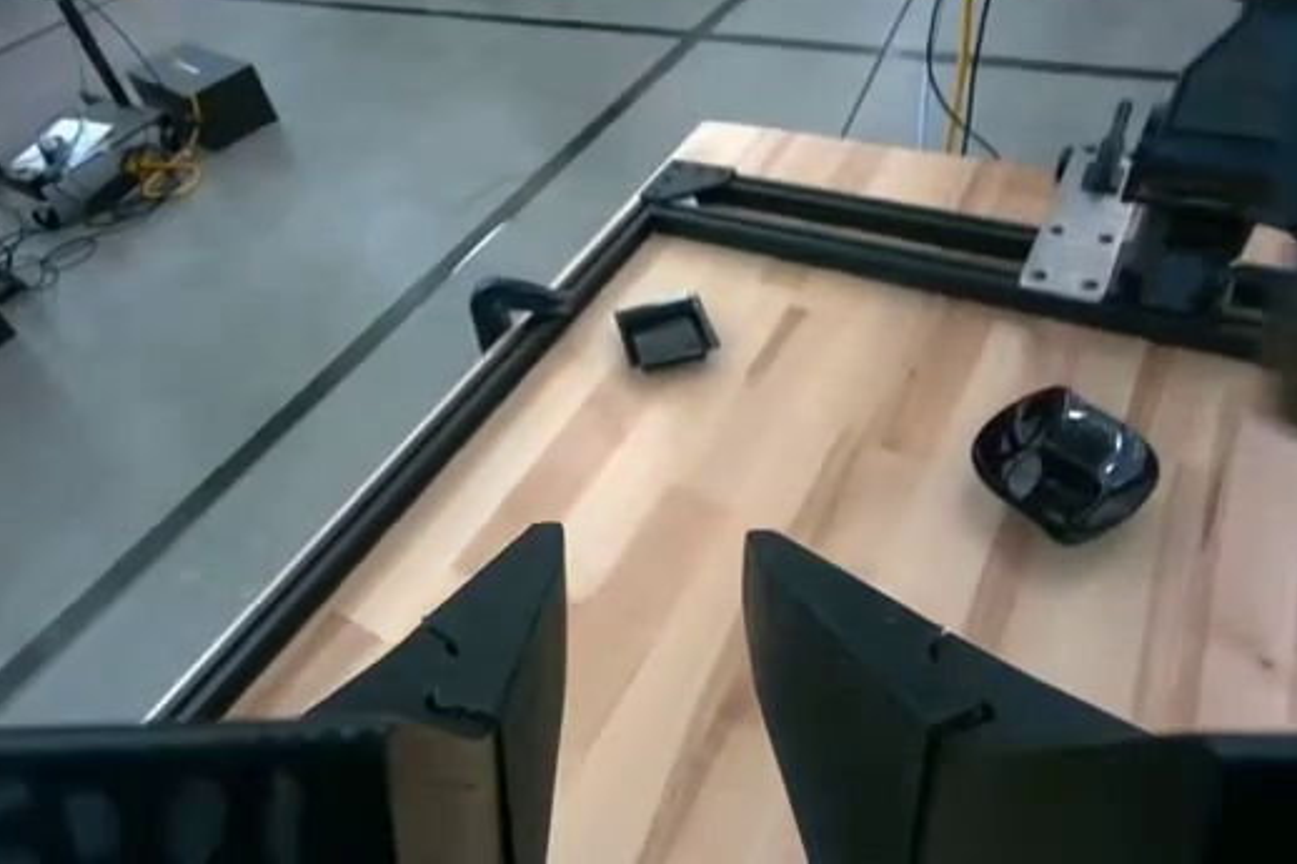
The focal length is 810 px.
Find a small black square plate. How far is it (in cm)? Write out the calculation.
Location: (667, 334)
Edges: (625, 342), (709, 325)
Size in the image = √((709 - 625)² + (342 - 325)²) = 86 px
Physical size ≈ 5.9 cm
Distance = focal length · physical size / size in the image = 810 · 5.9 / 86 = 55.6 cm
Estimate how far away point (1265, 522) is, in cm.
41.2
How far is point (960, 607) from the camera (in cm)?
40.9
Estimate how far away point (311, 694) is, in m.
0.435
